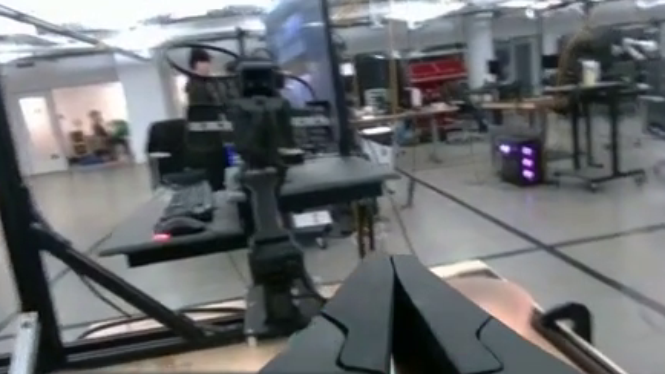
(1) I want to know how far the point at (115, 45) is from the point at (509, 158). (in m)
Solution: Approx. 4.11 m.
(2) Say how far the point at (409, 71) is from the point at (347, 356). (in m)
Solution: Approx. 5.62 m.
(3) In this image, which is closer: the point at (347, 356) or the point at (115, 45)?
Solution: The point at (347, 356).
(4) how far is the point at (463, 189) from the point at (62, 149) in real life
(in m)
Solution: Approx. 4.10 m.
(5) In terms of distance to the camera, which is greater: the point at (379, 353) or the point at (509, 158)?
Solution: The point at (509, 158).
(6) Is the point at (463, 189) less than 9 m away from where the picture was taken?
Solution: Yes.
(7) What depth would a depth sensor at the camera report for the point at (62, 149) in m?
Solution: Approx. 5.05 m.
